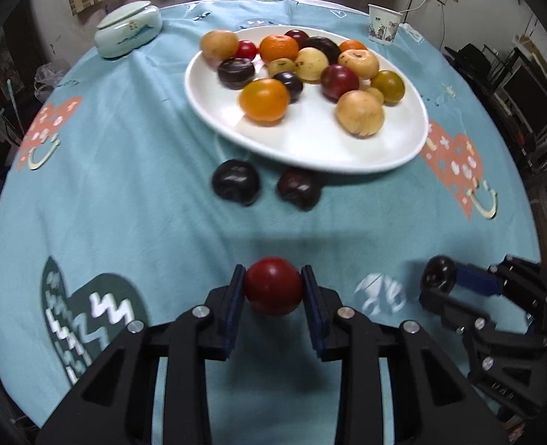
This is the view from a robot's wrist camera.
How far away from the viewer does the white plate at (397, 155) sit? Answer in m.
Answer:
0.155 metres.
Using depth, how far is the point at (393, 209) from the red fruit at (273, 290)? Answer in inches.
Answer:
5.0 inches.
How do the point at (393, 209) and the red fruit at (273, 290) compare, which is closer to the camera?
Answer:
The red fruit at (273, 290).
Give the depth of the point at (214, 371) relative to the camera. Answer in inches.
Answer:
4.6 inches.
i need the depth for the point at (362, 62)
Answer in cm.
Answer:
17.1 centimetres.
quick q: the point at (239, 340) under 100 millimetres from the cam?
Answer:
No.
